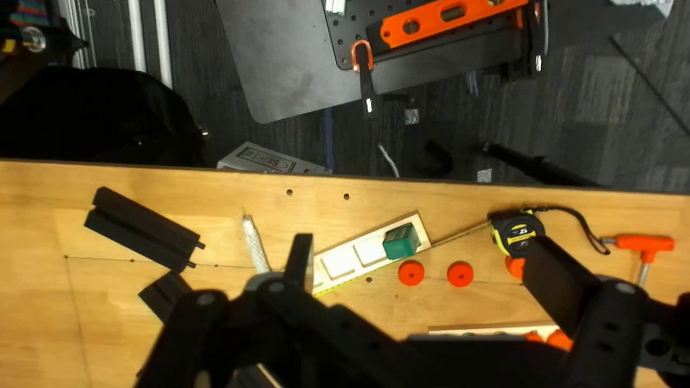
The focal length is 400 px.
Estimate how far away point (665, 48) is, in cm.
137.0
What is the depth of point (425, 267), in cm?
57.7
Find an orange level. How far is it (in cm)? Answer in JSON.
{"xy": [442, 15], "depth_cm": 52.5}
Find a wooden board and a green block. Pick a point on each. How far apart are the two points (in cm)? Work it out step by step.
Wooden board: at (80, 326), depth ≈ 64.3 cm
Green block: at (401, 240), depth ≈ 51.7 cm
Offset in the image plane ≈ 52.7 cm
Depth offset = 64.3 - 51.7 = 12.6 cm
Distance = √(offset in the image plane² + depth offset²) = √(52.7² + 12.6²) = 54.2 cm
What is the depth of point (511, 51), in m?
0.563
